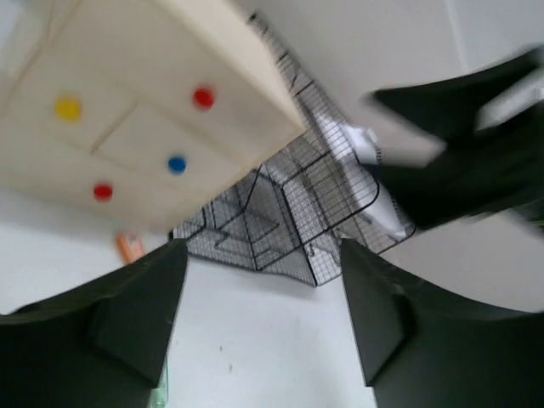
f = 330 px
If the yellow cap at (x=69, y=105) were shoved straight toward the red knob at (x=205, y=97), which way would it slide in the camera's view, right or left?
right
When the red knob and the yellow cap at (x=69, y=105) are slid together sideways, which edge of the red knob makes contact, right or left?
left
